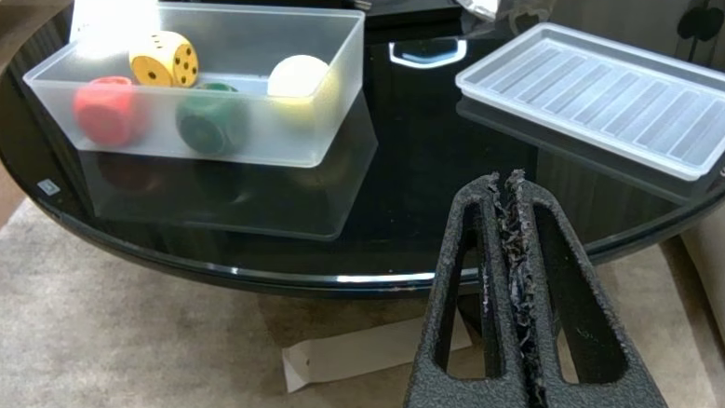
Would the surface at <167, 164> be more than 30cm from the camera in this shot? yes
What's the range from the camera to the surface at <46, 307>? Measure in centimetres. approximately 103.7cm
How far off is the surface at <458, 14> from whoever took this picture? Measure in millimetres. approximately 755mm
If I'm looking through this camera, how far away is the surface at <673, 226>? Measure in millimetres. approximately 452mm
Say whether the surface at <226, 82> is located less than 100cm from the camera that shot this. yes
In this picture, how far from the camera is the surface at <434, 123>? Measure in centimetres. approximately 58.1cm
